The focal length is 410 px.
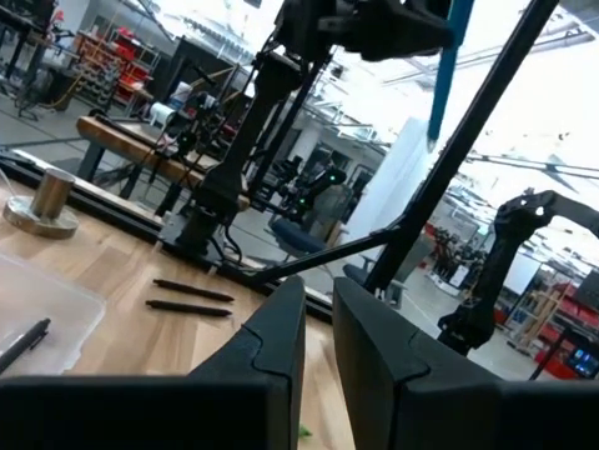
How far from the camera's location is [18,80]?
4.71 m

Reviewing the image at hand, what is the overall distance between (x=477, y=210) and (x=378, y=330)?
5.41m

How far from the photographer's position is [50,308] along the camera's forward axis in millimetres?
394

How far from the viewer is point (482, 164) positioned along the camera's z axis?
16.234 ft

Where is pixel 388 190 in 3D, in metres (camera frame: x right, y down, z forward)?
(1.059, -0.407, 4.866)

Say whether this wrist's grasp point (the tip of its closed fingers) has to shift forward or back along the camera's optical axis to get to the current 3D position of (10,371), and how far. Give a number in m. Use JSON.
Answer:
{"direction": "forward", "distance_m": 0.206}

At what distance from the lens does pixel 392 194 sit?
4854 mm

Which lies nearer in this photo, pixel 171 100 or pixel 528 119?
pixel 171 100

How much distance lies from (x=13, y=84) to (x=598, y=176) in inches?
259.36

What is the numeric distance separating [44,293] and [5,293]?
36 millimetres

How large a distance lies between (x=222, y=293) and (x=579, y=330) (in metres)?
4.18

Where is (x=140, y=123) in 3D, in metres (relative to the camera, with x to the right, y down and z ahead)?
(-0.916, -0.584, 2.292)

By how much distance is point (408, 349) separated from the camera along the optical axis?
0.07m

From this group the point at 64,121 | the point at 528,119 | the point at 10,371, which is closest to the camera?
the point at 10,371

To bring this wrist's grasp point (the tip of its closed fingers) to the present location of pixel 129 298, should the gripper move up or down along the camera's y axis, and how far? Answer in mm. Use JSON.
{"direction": "down", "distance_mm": 76}

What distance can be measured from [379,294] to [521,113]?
14.870 feet

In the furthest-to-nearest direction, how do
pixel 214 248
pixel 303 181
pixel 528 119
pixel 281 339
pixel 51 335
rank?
1. pixel 528 119
2. pixel 303 181
3. pixel 214 248
4. pixel 51 335
5. pixel 281 339

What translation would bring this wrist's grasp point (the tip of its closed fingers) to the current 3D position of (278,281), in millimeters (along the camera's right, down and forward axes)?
(-48, 94, 698)

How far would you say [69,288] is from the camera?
399 mm

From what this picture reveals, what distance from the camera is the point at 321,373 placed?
1.978 feet

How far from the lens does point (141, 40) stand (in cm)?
474.2

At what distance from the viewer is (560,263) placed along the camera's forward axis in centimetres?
451.7

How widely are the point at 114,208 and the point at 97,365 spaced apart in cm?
44.2

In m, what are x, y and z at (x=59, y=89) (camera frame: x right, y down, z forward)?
(-2.938, -1.654, 4.816)

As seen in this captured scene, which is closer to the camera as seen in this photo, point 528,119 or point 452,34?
point 452,34

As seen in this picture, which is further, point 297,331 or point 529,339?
point 529,339

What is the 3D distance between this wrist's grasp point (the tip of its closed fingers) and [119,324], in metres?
0.42
